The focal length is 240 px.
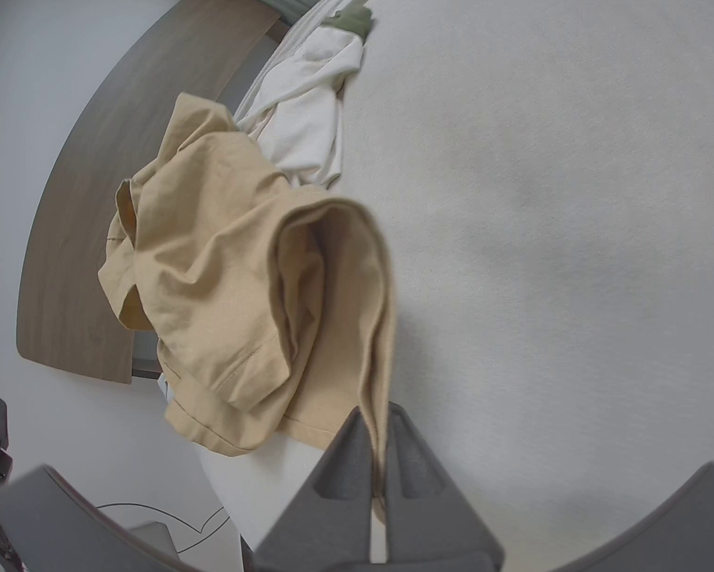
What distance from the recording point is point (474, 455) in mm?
65

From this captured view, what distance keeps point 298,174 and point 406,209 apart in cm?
9.6

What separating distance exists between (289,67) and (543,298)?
0.923 ft

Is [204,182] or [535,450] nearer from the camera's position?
[535,450]

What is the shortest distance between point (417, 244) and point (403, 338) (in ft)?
0.13

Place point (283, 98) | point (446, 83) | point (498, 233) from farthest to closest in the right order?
point (283, 98), point (446, 83), point (498, 233)

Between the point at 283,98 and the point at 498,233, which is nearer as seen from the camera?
the point at 498,233

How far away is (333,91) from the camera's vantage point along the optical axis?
6.71 inches

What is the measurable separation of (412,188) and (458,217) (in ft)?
0.10

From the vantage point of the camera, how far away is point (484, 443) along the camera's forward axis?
65mm

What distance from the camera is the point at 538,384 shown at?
5.8cm

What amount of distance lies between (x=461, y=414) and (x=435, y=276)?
51mm

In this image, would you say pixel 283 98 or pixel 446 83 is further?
pixel 283 98

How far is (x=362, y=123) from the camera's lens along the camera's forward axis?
0.483 feet

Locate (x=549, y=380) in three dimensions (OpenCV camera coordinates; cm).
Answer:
(5.7, 2.9, 5.7)

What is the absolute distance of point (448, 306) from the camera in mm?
84

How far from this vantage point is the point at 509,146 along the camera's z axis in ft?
0.25

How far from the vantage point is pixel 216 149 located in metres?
0.15

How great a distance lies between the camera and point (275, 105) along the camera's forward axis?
17.4cm

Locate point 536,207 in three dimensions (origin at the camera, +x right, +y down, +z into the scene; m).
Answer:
(0.062, -0.027, 0.067)

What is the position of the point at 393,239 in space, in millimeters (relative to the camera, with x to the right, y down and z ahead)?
(17, -21, 110)

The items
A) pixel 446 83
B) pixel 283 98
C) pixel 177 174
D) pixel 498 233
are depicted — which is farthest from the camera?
pixel 283 98
